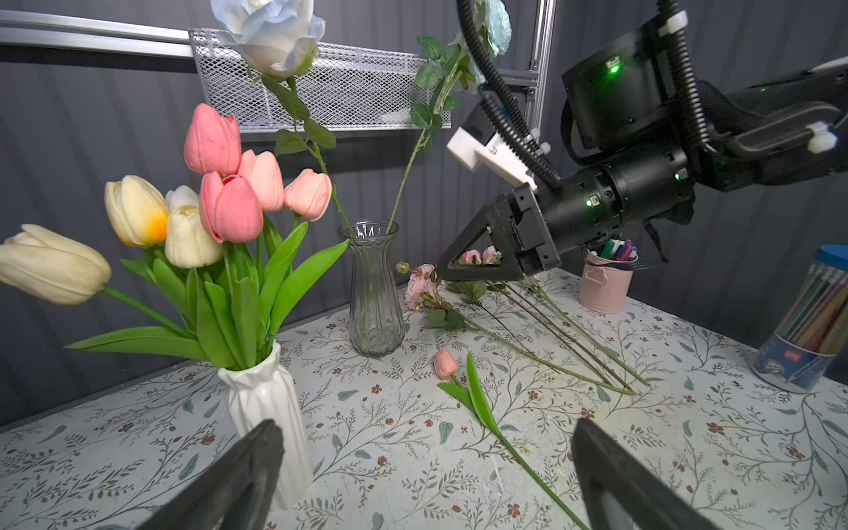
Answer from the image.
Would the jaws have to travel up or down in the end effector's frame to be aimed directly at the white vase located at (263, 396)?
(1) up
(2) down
2
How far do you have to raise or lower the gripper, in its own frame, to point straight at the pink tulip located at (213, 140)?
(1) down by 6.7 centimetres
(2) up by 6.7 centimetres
2
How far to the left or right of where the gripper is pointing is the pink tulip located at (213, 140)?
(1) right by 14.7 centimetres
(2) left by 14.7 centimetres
2
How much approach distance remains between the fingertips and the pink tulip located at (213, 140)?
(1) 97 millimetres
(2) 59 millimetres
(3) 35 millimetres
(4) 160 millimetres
4
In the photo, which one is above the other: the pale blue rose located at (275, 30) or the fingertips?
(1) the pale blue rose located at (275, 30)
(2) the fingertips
1
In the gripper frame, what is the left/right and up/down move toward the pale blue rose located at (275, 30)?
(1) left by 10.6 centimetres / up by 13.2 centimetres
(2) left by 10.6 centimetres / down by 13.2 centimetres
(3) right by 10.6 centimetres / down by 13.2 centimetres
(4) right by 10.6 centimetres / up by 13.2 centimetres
1
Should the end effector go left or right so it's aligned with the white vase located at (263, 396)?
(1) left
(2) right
1
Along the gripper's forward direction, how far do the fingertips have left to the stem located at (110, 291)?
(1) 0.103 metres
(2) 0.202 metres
1
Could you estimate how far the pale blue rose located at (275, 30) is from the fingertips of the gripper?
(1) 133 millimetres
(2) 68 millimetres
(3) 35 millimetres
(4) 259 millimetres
4
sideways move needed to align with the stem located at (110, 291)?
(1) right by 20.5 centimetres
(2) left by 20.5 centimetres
2
